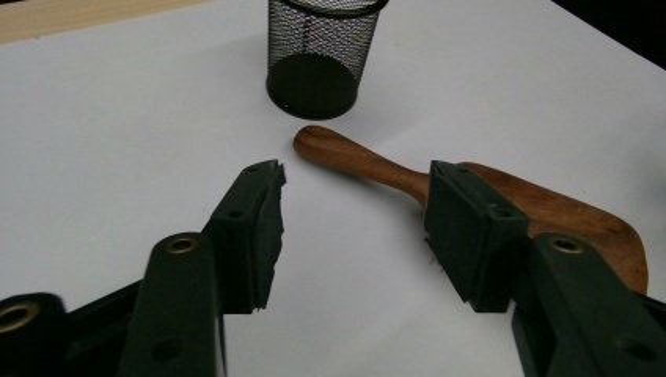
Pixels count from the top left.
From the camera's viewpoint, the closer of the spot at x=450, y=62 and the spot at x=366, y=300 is the spot at x=366, y=300.
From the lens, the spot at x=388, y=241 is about 24 cm away.
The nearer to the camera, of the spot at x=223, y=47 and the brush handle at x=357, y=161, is the brush handle at x=357, y=161.
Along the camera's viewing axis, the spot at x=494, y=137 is 31 cm out.
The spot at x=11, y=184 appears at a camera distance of 22 cm.
